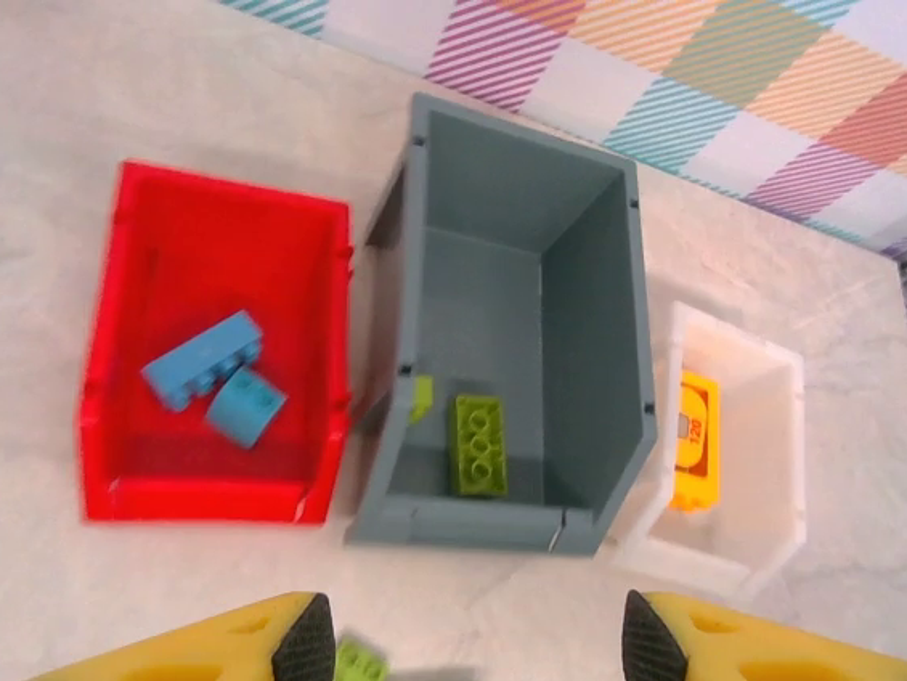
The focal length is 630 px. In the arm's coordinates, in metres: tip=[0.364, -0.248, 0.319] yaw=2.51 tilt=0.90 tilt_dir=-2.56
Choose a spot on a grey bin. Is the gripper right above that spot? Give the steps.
Grey bin: pixel (588, 323)
Spot straight below the gripper: (258, 630)
Error right in the image ≈ 0.183 m
Error up in the image ≈ 0.191 m
Image right, in the arm's axes = (cos(yaw), sin(yaw)) = (cos(2.51), sin(2.51)) = (-0.807, 0.590)
Image up, in the arm's axes = (-sin(yaw), cos(yaw)) = (-0.590, -0.807)
Move = error right × image right + error up × image up = 0.183 × (-0.807, 0.590) + 0.191 × (-0.590, -0.807) = (-0.260, -0.046) m
Target = tip + move = (0.364, -0.248) + (-0.260, -0.046) = (0.104, -0.294) m
Distance to move = √((-0.260)² + (-0.046)²) = 0.264 m
Lined up (within 0.02 m)? 0.264 ≥ 0.02, so no
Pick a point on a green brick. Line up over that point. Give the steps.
Green brick: pixel (480, 444)
Spot straight below the gripper: (258, 630)
Error right in the image ≈ 0.124 m
Error up in the image ≈ 0.114 m
Image right, in the arm's axes = (cos(yaw), sin(yaw)) = (cos(2.51), sin(2.51)) = (-0.807, 0.590)
Image up, in the arm's axes = (-sin(yaw), cos(yaw)) = (-0.590, -0.807)
Move = error right × image right + error up × image up = 0.124 × (-0.807, 0.590) + 0.114 × (-0.590, -0.807) = (-0.167, -0.019) m
Target = tip + move = (0.364, -0.248) + (-0.167, -0.019) = (0.197, -0.267) m
Distance to move = √((-0.167)² + (-0.019)²) = 0.168 m
Lined up to begin with (within 0.02 m)? 0.168 ≥ 0.02, so no
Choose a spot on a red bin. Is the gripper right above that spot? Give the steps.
Red bin: pixel (106, 400)
Spot straight below the gripper: (258, 630)
Error right in the image ≈ -0.087 m
Error up in the image ≈ 0.100 m
Image right, in the arm's axes = (cos(yaw), sin(yaw)) = (cos(2.51), sin(2.51)) = (-0.807, 0.590)
Image up, in the arm's axes = (-sin(yaw), cos(yaw)) = (-0.590, -0.807)
Move = error right × image right + error up × image up = -0.087 × (-0.807, 0.590) + 0.100 × (-0.590, -0.807) = (0.011, -0.132) m
Target = tip + move = (0.364, -0.248) + (0.011, -0.132) = (0.375, -0.380) m
Distance to move = √(0.011² + (-0.132)²) = 0.132 m
Lined up (within 0.02 m)? 0.132 ≥ 0.02, so no
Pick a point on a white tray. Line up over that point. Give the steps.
White tray: pixel (772, 418)
Spot straight below the gripper: (258, 630)
Error right in the image ≈ 0.342 m
Error up in the image ≈ 0.145 m
Image right, in the arm's axes = (cos(yaw), sin(yaw)) = (cos(2.51), sin(2.51)) = (-0.807, 0.590)
Image up, in the arm's axes = (-sin(yaw), cos(yaw)) = (-0.590, -0.807)
Move = error right × image right + error up × image up = 0.342 × (-0.807, 0.590) + 0.145 × (-0.590, -0.807) = (-0.362, 0.085) m
Target = tip + move = (0.364, -0.248) + (-0.362, 0.085) = (0.002, -0.163) m
Distance to move = √((-0.362)² + 0.085²) = 0.372 m
Lined up to begin with (within 0.02 m)? 0.372 ≥ 0.02, so no
